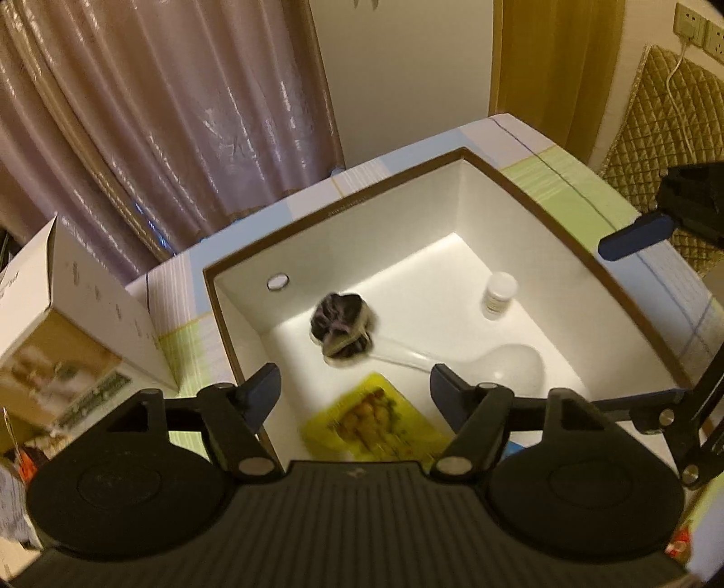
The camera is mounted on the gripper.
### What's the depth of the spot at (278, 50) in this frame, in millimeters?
940mm.

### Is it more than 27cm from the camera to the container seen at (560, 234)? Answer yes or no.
No.

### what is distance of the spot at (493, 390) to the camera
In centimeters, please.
9.6cm.

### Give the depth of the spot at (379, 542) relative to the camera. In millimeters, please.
41mm.

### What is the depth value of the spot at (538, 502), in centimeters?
4.4cm.

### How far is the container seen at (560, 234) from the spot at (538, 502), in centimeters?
22.1cm.

